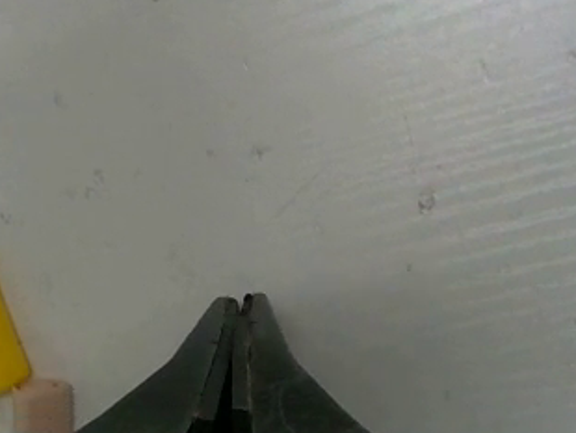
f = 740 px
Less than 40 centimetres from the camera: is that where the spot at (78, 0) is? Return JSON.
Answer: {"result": true}
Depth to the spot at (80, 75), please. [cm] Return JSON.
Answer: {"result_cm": 15.1}
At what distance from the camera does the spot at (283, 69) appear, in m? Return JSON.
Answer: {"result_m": 0.145}
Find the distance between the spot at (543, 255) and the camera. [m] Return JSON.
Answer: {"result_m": 0.141}
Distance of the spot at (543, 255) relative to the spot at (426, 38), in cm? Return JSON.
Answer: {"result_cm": 4.7}
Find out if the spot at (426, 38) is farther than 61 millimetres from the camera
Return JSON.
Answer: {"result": true}
